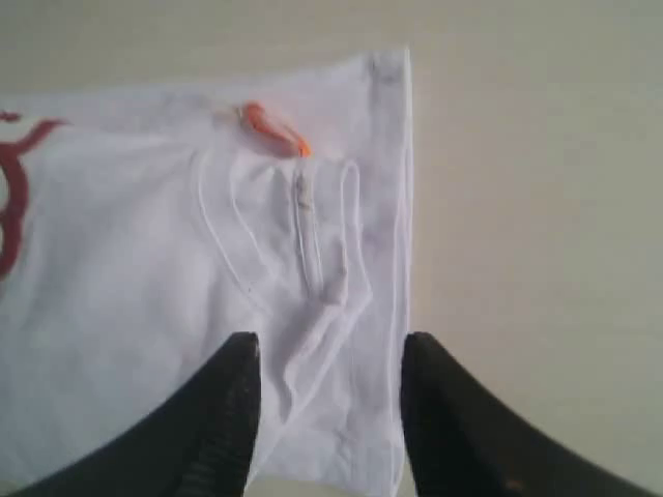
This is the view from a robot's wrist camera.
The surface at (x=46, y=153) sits 339 mm from the camera.
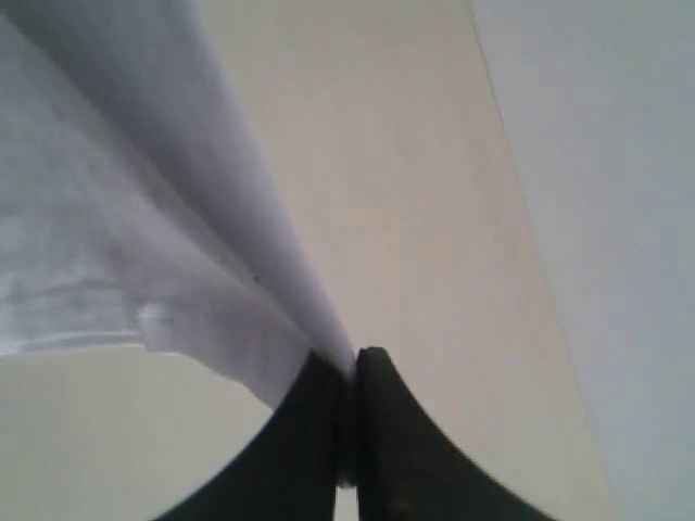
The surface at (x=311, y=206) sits 335 mm from the camera.
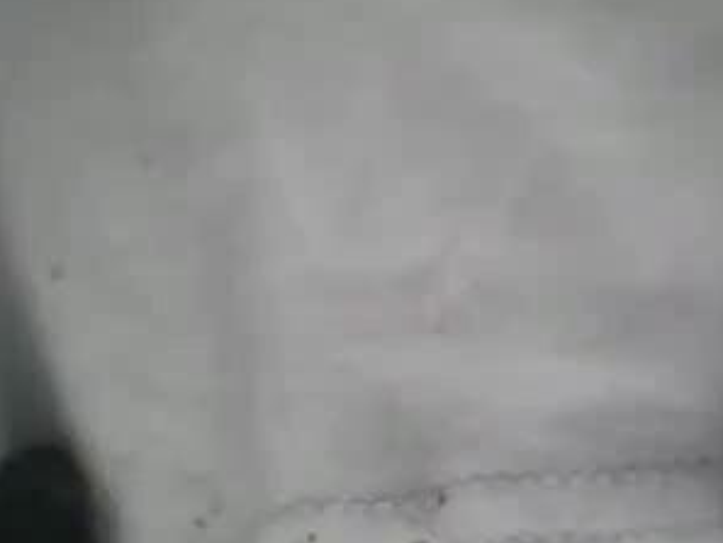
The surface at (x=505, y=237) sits 119 mm from the camera.
